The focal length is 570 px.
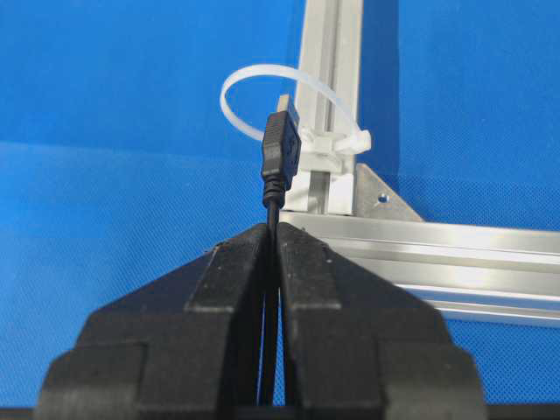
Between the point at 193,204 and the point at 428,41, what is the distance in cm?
16.0

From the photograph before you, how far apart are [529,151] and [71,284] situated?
21.9 cm

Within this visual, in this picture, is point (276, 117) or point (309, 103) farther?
point (309, 103)

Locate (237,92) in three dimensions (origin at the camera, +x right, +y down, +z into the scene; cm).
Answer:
(-2.0, -6.6, 29.9)

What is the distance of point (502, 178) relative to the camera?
0.864 feet

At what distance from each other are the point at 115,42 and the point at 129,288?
15.6cm

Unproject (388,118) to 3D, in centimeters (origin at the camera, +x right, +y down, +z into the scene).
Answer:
(5.6, -5.0, 28.5)

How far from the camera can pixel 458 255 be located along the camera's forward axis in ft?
0.72

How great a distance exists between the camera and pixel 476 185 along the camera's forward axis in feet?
0.86

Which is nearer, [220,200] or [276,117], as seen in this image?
[276,117]

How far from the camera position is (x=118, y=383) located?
2.63 inches

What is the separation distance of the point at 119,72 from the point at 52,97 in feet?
0.12

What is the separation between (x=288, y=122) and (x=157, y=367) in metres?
0.12

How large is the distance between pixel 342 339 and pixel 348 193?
0.16 meters

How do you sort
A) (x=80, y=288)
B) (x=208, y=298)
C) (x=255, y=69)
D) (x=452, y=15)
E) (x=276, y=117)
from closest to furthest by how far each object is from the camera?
(x=208, y=298)
(x=276, y=117)
(x=255, y=69)
(x=80, y=288)
(x=452, y=15)

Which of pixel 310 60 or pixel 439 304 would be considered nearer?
pixel 439 304

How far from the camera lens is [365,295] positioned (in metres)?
0.09

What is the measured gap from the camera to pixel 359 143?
0.759 ft

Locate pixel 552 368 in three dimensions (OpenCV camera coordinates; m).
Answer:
(0.105, 0.057, 0.216)

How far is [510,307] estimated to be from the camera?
0.22 m

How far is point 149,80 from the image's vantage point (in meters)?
0.31

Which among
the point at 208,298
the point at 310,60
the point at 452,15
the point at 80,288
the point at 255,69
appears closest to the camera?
the point at 208,298

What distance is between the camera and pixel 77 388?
67 millimetres
